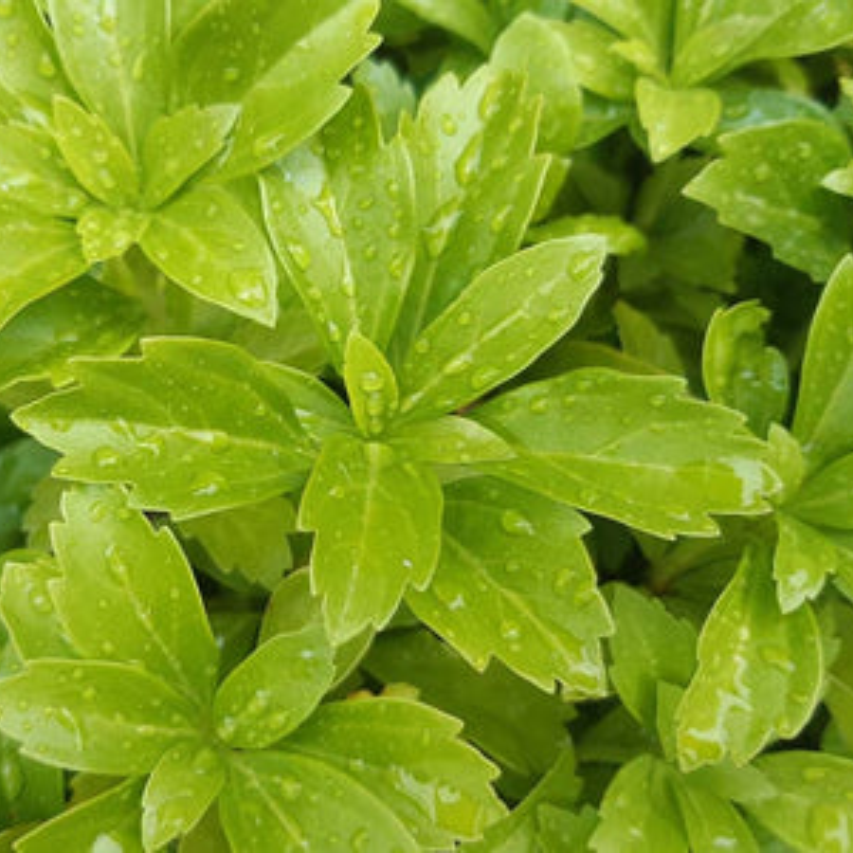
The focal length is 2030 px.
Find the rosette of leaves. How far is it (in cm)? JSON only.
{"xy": [419, 396], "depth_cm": 34.2}
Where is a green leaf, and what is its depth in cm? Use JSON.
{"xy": [629, 450], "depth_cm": 33.7}
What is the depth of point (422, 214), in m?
0.352
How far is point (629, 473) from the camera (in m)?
0.335
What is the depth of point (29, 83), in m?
0.354
